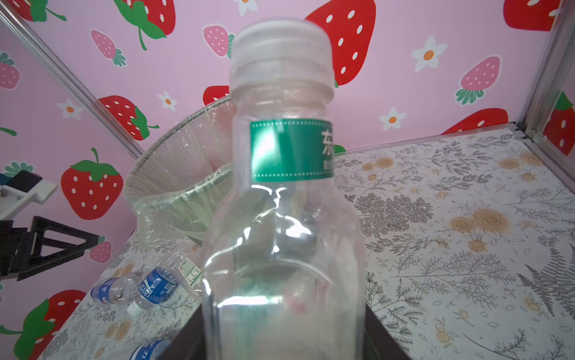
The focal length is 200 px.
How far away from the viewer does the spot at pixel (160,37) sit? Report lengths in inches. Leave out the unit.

20.9

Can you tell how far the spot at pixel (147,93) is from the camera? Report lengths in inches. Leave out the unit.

25.7

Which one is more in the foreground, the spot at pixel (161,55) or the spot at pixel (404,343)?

spot at pixel (404,343)

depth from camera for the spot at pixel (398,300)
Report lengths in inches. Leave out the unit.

12.4

